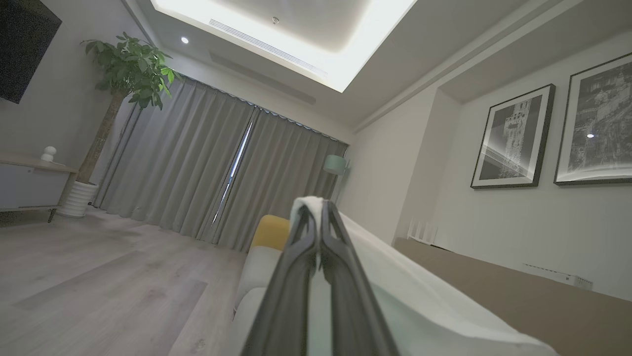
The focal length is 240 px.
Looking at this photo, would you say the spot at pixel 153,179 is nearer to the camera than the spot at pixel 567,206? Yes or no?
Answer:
No.
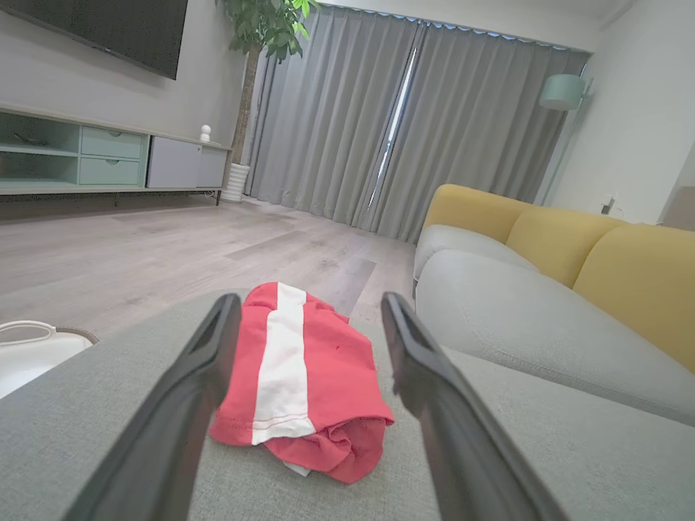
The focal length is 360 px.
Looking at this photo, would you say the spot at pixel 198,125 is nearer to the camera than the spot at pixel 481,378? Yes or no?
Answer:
No.
